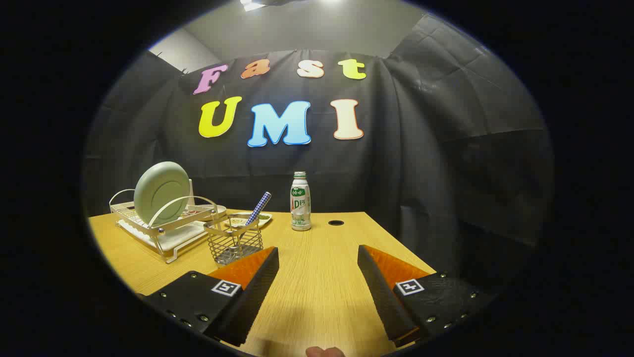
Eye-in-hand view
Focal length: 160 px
Operator: Tell me the distance from the viewpoint to the surface at 300,211. (in mm)
Robot: 469 mm
Operator: Tell me the distance from the viewpoint to the surface at 315,89. (in mm)
Robot: 810 mm
Operator: Tell me the distance from the viewpoint to the surface at 270,192. (in mm)
Robot: 806 mm
Operator: Tell me the distance from the viewpoint to the surface at 396,138. (in mm)
Robot: 793 mm
Operator: Tell me the distance from the viewpoint to the surface at 367,298. (in mm)
Robot: 156 mm
Operator: Tell me the distance from the viewpoint to the surface at 431,89. (in mm)
Robot: 551 mm
